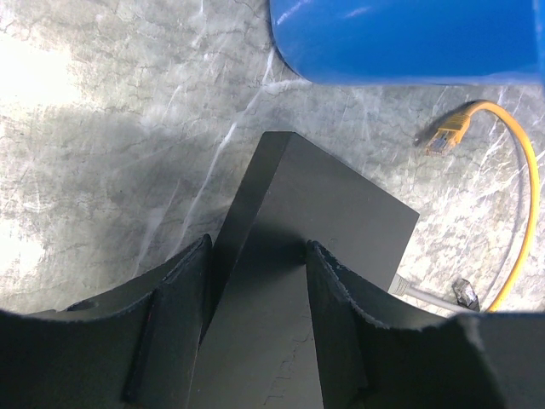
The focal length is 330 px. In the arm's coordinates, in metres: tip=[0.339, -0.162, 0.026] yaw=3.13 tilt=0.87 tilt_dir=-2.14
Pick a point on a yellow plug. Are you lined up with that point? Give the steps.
Yellow plug: pixel (449, 134)
Spot straight below the gripper: (258, 246)
Gap right in the image ≈ 0.136 m
Gap up in the image ≈ 0.053 m
Image right, in the arm's axes = (cos(yaw), sin(yaw)) = (cos(3.13), sin(3.13)) = (-1.000, 0.012)
Image up, in the arm's axes = (-sin(yaw), cos(yaw)) = (-0.012, -1.000)
Move = gap right * image right + gap up * image up = 0.136 * (-1.000, 0.012) + 0.053 * (-0.012, -1.000) = (-0.137, -0.051) m
Target = tip + move = (0.339, -0.162) + (-0.137, -0.051) = (0.202, -0.213) m
Length of the move = sqrt((-0.137)^2 + (-0.051)^2) = 0.146 m
Lined up (within 0.02 m)? 0.146 >= 0.02, so no
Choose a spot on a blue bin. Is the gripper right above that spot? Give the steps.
Blue bin: pixel (343, 42)
Spot straight below the gripper: (258, 246)
Gap right in the image ≈ 0.014 m
Gap up in the image ≈ 0.079 m
Image right, in the arm's axes = (cos(yaw), sin(yaw)) = (cos(3.13), sin(3.13)) = (-1.000, 0.012)
Image up, in the arm's axes = (-sin(yaw), cos(yaw)) = (-0.012, -1.000)
Move = gap right * image right + gap up * image up = 0.014 * (-1.000, 0.012) + 0.079 * (-0.012, -1.000) = (-0.015, -0.079) m
Target = tip + move = (0.339, -0.162) + (-0.015, -0.079) = (0.324, -0.241) m
Length of the move = sqrt((-0.015)^2 + (-0.079)^2) = 0.080 m
Lined up (within 0.02 m)? 0.080 >= 0.02, so no
